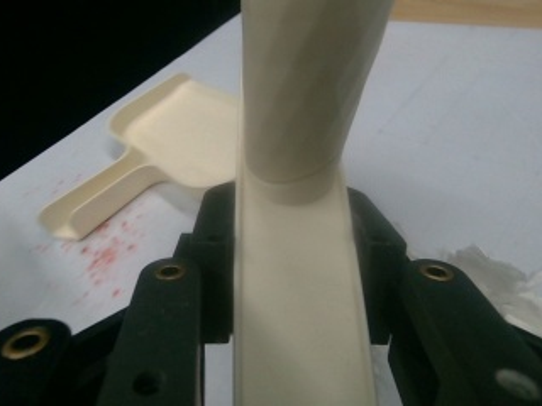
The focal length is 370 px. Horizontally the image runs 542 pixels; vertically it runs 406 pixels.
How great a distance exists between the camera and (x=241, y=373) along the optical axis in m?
0.07

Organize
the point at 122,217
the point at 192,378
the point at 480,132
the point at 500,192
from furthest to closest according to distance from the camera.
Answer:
the point at 122,217 → the point at 480,132 → the point at 500,192 → the point at 192,378

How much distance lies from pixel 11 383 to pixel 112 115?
0.32 m

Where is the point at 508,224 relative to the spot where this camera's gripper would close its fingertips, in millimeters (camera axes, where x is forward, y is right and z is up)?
(69, 111, -4)

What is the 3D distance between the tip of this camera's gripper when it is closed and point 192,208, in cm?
13.9

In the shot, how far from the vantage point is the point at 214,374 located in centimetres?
16.4

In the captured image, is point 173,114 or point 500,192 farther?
point 173,114

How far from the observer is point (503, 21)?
0.33m

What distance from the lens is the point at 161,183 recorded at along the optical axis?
0.870 feet

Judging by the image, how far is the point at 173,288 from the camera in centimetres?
6.6

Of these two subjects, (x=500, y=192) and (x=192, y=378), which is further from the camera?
(x=500, y=192)

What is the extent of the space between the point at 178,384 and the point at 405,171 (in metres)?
0.20

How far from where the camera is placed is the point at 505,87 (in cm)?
25.0

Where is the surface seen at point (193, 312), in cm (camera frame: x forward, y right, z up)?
(6.0, -1.3, -1.8)

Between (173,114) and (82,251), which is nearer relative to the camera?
(82,251)

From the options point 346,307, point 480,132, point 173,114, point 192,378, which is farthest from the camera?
point 173,114

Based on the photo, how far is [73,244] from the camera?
241 millimetres

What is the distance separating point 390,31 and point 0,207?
37.4 centimetres

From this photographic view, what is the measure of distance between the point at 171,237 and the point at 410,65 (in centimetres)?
22.7

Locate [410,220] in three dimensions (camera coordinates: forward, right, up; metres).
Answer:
(0.196, 0.073, -0.009)

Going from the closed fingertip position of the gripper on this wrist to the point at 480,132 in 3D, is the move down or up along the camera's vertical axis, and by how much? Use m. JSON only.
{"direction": "up", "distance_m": 0.049}

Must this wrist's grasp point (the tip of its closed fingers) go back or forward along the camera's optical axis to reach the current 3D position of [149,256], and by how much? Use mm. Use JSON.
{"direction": "forward", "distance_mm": 107}

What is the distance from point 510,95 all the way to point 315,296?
0.780 feet

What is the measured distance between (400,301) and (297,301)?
2.1 centimetres

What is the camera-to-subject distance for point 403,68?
295 mm

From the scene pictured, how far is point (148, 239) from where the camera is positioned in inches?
9.06

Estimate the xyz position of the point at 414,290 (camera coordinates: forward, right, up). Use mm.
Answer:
(68, 26, -16)
